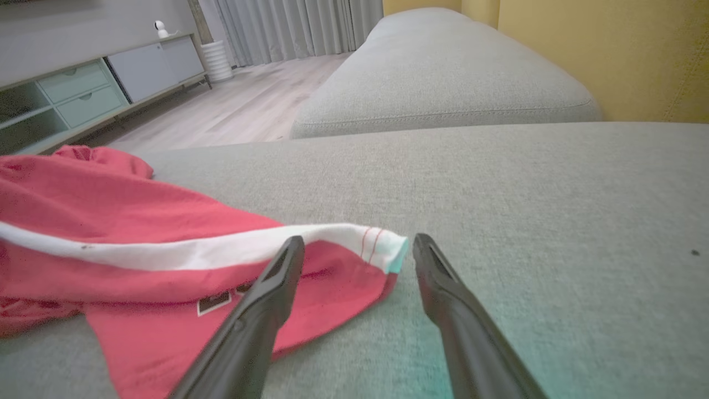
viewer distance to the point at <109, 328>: 13.2cm
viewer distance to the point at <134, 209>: 20.4cm
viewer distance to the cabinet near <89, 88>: 162.8cm
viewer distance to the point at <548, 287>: 12.7cm
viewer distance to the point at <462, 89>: 46.0cm
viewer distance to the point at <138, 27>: 222.5cm
